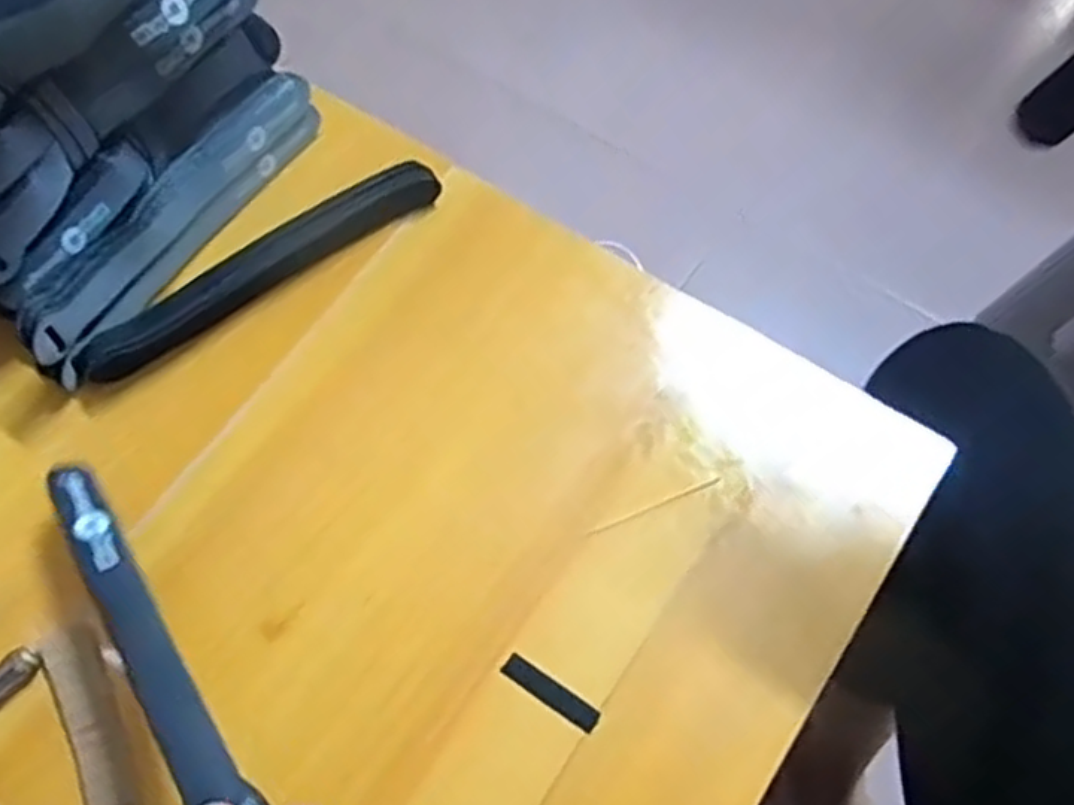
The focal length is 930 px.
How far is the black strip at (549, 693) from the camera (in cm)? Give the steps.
Edge pixels: (505, 661), (597, 725)
Actual size ≈ 4.9 cm
Apparent size = √((597 - 505)² + (725 - 661)²) = 112 px
Distance from the camera = focal length · actual size / apparent size = 930 · 4.9 / 112 = 40.7 cm
